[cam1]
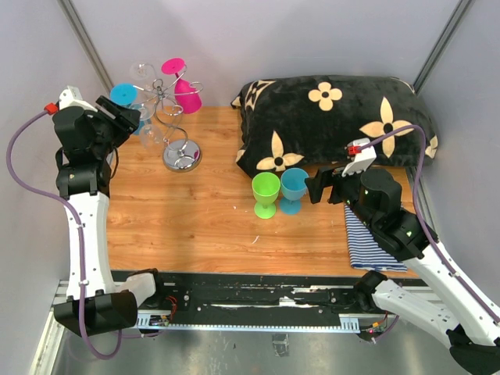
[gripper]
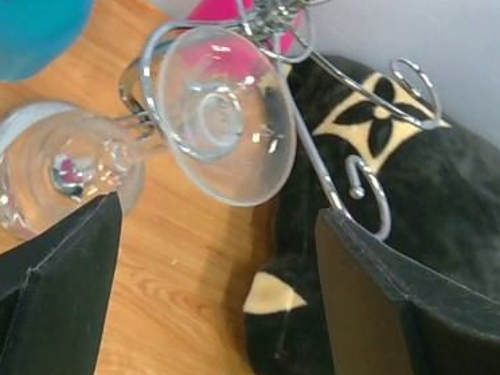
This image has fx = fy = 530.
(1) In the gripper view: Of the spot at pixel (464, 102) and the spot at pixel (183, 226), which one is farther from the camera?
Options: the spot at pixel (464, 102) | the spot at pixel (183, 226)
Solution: the spot at pixel (464, 102)
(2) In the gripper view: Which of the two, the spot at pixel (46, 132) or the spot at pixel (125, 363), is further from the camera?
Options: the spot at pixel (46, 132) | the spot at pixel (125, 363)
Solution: the spot at pixel (125, 363)
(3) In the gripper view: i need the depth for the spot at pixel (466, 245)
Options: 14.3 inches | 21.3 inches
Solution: 21.3 inches
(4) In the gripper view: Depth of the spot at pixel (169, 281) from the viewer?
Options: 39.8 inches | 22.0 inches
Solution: 22.0 inches
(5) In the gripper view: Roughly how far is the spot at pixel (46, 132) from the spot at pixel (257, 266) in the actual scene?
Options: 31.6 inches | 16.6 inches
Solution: 16.6 inches
